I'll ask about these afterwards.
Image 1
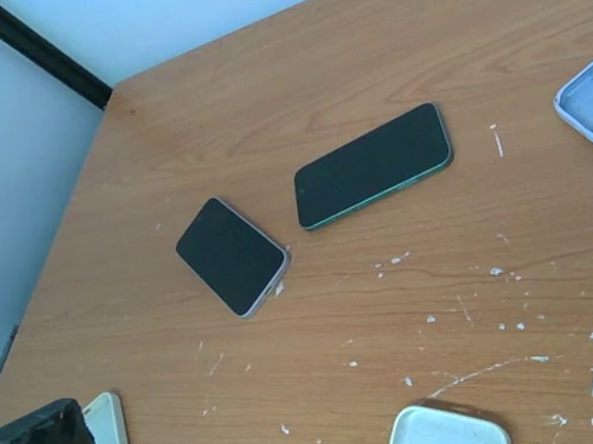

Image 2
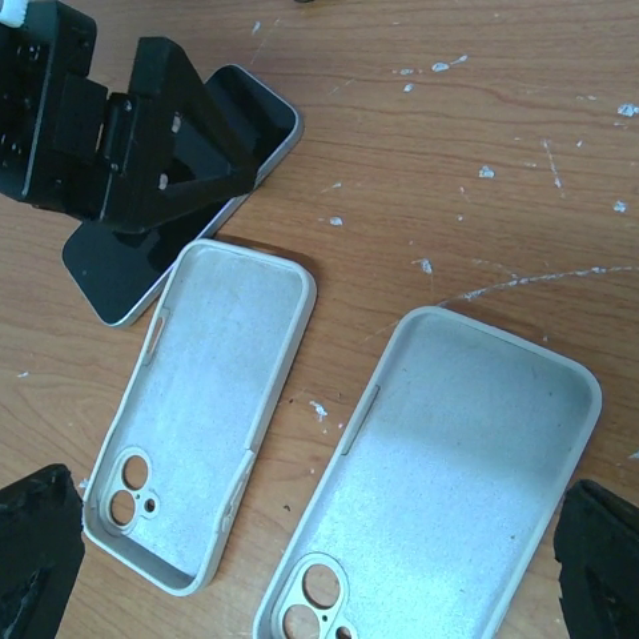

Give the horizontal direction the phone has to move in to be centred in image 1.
left
